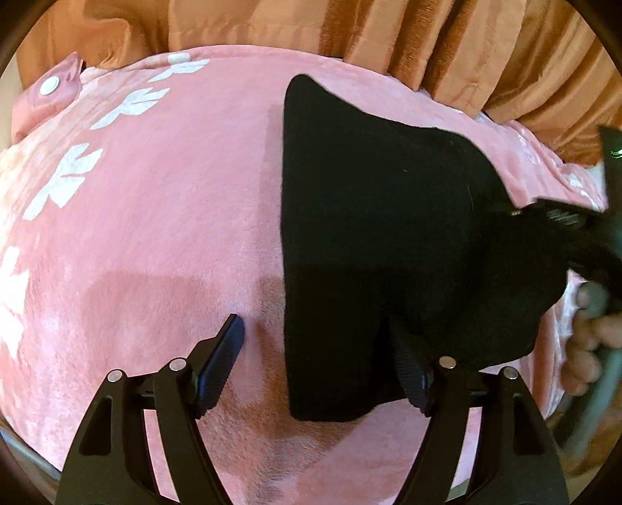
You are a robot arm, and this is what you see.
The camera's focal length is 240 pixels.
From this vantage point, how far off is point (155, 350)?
105 millimetres
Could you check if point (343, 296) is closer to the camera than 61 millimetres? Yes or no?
no
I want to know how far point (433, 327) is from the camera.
121 millimetres
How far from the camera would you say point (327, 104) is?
179 millimetres
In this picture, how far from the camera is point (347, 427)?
103 millimetres
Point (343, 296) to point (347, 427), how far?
73 millimetres
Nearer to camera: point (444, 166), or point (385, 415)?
point (385, 415)
